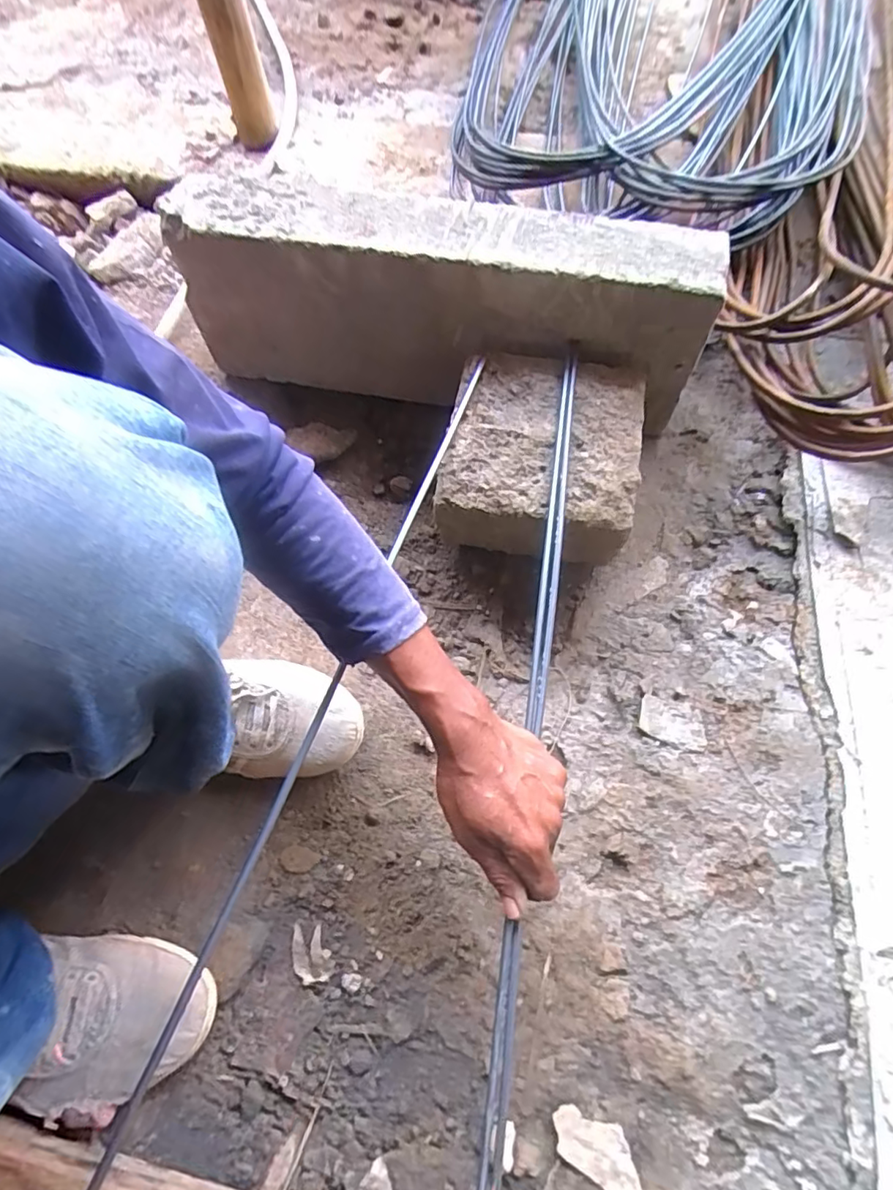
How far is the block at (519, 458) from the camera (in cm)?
61.8
